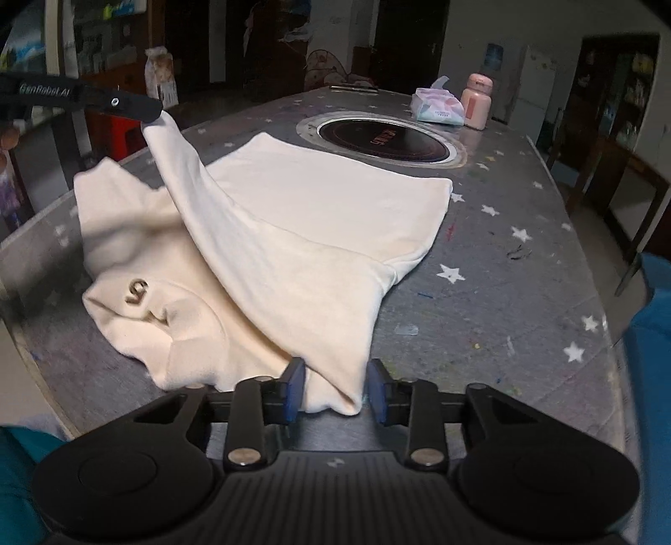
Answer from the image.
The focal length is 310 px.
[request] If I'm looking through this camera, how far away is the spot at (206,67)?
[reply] The depth is 3662 mm.
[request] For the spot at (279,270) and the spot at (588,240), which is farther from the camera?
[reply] The spot at (588,240) is more distant.
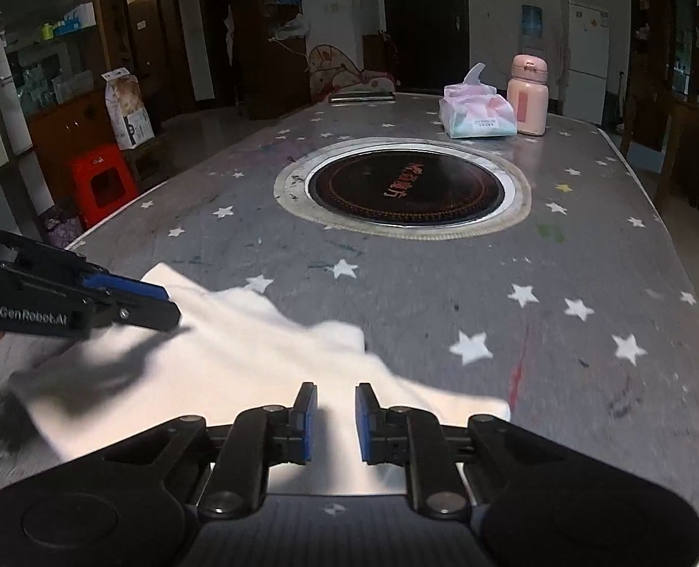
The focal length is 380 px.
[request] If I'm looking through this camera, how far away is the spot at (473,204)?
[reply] The depth is 391 mm.
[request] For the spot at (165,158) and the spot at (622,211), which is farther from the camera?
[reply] The spot at (165,158) is more distant.
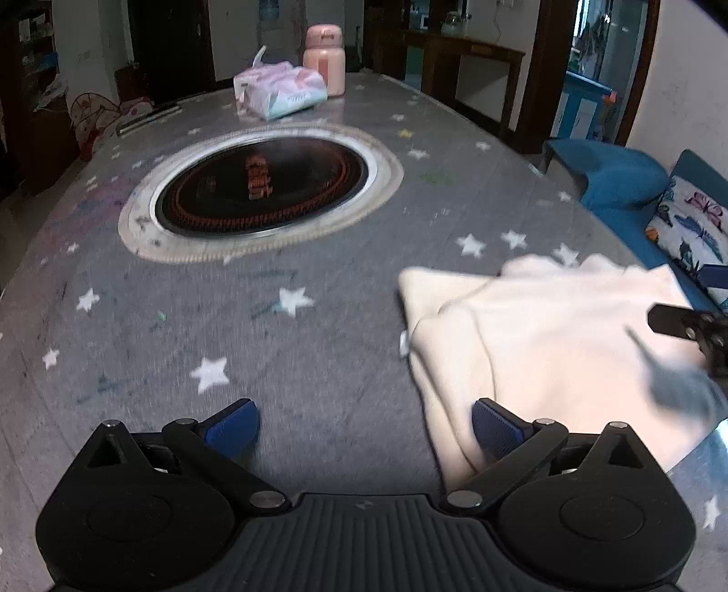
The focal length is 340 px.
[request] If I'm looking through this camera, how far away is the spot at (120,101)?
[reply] The depth is 2360 mm.
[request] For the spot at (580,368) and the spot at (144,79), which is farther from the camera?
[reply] The spot at (144,79) is more distant.
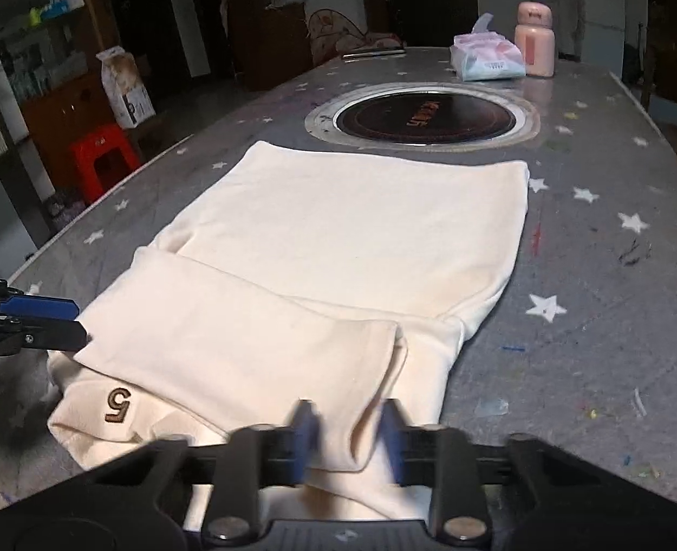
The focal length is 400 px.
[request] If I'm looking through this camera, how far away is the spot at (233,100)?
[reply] The depth is 3511 mm.
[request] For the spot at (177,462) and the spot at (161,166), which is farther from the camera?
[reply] The spot at (161,166) is more distant.
